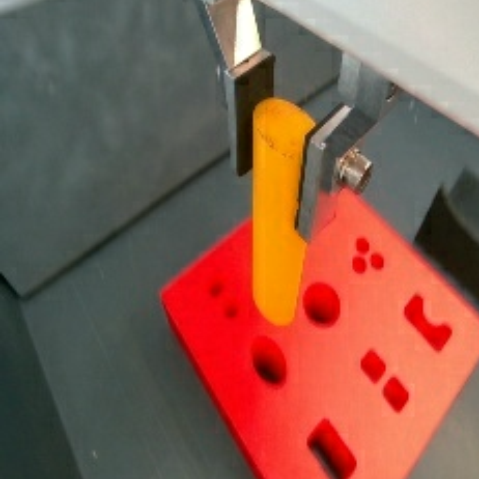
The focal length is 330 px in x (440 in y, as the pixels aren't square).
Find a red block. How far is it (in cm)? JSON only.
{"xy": [334, 409], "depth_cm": 27.0}
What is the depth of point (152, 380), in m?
0.33
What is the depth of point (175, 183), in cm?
44.0
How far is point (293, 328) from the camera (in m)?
0.30
